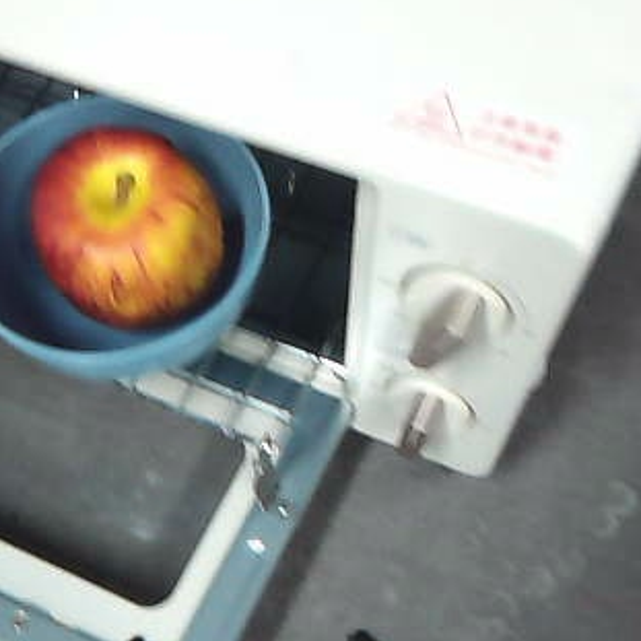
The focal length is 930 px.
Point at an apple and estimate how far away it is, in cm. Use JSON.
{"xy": [126, 213], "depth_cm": 33.4}
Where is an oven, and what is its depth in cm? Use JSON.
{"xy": [446, 114], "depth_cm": 26.7}
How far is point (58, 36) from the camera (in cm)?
28.6
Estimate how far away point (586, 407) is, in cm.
44.9
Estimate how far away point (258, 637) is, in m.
0.415
